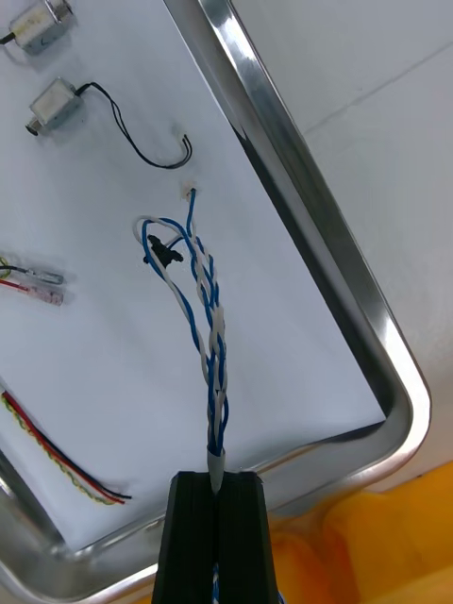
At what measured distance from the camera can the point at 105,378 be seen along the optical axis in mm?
209

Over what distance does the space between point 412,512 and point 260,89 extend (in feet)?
0.74

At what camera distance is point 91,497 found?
0.23m

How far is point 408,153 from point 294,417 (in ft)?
0.49

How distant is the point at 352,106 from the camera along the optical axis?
0.17 meters

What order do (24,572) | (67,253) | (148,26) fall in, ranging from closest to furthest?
1. (148,26)
2. (67,253)
3. (24,572)

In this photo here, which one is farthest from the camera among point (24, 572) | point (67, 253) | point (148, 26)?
point (24, 572)

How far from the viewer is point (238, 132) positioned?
0.569ft

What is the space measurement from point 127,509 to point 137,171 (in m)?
0.20

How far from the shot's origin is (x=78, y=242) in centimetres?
19.1

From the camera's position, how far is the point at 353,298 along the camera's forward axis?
0.17m

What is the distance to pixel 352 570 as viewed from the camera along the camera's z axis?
193 millimetres

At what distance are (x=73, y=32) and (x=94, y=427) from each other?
202mm

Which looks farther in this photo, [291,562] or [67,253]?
[291,562]

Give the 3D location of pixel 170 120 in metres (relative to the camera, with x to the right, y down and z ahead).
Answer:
(-0.023, -0.085, 0.175)

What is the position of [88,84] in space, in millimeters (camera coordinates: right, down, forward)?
(-61, -101, 172)

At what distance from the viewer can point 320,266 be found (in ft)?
0.60

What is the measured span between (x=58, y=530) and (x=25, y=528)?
21 mm

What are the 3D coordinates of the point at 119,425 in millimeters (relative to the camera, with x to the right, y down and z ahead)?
(-58, 72, 216)

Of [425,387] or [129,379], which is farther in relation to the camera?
[129,379]

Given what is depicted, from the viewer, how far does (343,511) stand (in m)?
0.22

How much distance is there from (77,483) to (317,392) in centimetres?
15.5
